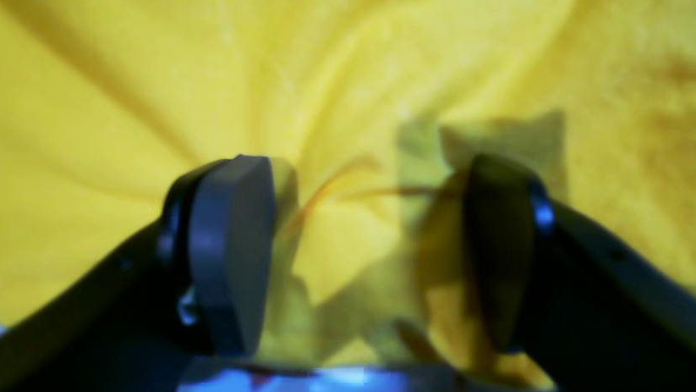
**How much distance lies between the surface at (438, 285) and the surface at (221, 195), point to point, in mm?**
56 millimeters

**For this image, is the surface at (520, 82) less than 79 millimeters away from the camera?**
nope

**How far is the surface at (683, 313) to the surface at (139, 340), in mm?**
81 millimeters

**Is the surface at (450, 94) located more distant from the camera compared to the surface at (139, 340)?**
yep

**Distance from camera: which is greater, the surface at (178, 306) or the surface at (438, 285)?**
the surface at (438, 285)

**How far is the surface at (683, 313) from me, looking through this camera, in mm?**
60 millimeters

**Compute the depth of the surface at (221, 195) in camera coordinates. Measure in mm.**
83 millimeters

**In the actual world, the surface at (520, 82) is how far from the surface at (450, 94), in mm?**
18 millimeters

